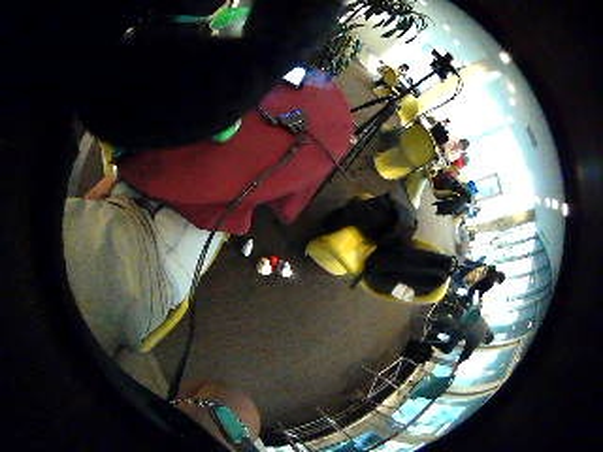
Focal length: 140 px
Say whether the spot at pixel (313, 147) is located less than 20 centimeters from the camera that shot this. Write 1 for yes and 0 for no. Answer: 0
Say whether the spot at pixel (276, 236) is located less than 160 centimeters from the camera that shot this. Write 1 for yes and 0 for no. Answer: 1
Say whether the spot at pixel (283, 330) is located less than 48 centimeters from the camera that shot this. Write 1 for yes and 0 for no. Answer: 0
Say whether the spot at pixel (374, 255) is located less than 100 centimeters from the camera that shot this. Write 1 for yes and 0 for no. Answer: 1
